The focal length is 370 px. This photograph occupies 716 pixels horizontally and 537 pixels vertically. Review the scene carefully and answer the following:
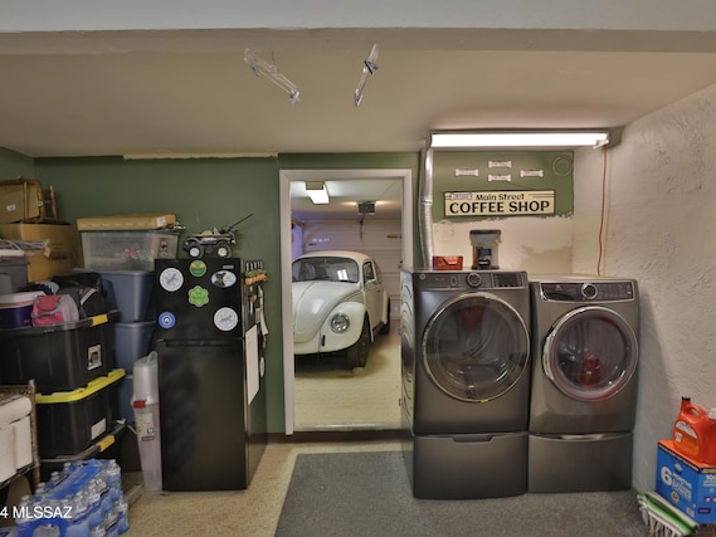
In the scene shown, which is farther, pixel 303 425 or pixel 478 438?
pixel 303 425

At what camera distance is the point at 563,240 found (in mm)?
2863

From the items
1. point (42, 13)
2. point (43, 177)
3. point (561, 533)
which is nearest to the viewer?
point (42, 13)

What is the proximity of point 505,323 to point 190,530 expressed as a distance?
211 cm

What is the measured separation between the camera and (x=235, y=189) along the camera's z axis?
291 centimetres

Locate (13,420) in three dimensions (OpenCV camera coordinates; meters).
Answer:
(-1.65, 0.73, 1.81)

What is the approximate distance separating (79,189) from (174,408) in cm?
190

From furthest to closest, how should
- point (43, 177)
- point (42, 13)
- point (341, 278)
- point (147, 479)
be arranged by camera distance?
point (341, 278) > point (43, 177) > point (147, 479) > point (42, 13)

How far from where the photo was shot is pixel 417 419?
2177 mm

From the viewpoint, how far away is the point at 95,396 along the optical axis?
7.14 feet

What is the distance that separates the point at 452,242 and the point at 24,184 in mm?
2950

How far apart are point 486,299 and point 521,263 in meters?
0.93

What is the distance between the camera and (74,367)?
2.06m

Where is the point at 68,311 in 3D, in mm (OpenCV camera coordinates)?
(-1574, 232, 2052)

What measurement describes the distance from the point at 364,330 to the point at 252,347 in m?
2.28

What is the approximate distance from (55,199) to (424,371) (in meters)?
3.04

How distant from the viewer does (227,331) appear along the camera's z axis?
2300 mm

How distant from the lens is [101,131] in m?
2.32

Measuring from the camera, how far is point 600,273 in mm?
2549

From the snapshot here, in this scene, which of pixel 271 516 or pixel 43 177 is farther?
pixel 43 177

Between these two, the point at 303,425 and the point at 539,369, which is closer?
the point at 539,369

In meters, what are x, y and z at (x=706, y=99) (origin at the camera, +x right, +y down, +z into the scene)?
(1.68, -0.81, 1.75)

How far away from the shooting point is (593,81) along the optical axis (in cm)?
168
